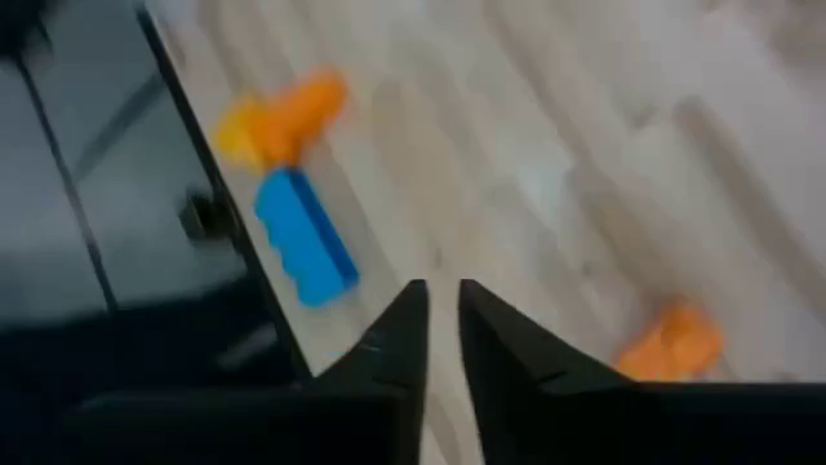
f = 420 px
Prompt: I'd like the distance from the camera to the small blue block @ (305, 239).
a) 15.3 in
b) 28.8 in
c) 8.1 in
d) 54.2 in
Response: a

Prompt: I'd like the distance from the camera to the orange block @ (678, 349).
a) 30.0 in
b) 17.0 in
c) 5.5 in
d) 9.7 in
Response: d

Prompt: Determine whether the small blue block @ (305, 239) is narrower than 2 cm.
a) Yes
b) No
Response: b

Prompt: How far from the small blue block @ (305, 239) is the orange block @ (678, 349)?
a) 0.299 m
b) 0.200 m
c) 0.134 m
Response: a

